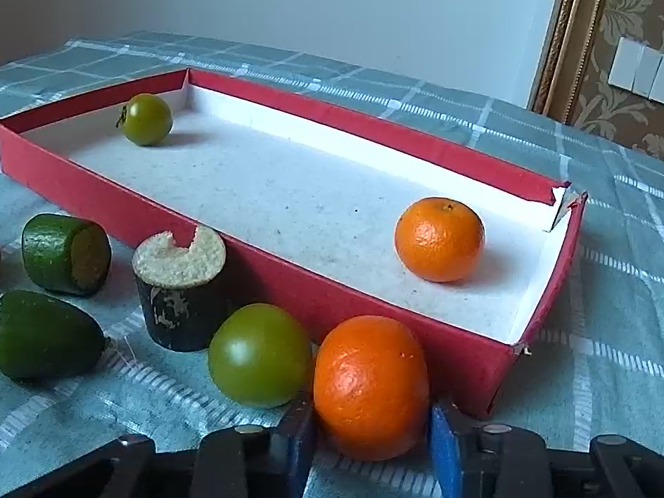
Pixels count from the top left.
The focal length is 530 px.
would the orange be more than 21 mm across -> yes
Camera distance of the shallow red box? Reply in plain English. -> That's 188 mm.
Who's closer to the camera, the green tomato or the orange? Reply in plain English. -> It's the orange.
